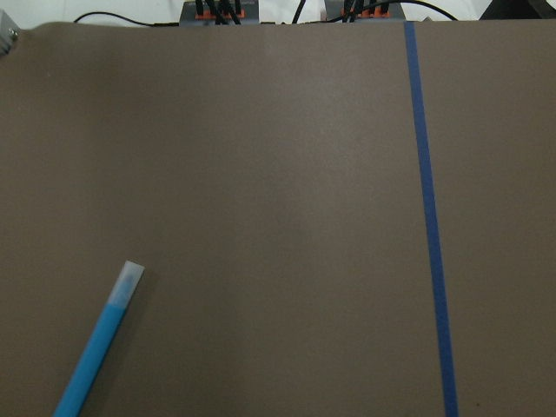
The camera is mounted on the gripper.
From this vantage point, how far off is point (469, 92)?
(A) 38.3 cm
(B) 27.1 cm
(A) 38.3 cm
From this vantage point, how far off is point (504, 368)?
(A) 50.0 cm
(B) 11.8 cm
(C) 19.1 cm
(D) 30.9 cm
(D) 30.9 cm
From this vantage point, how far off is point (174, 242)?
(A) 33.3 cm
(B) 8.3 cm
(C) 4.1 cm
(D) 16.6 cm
(A) 33.3 cm
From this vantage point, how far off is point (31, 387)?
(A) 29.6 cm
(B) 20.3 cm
(A) 29.6 cm
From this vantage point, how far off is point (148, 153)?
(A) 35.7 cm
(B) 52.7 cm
(A) 35.7 cm
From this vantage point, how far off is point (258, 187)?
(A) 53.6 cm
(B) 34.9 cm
(B) 34.9 cm
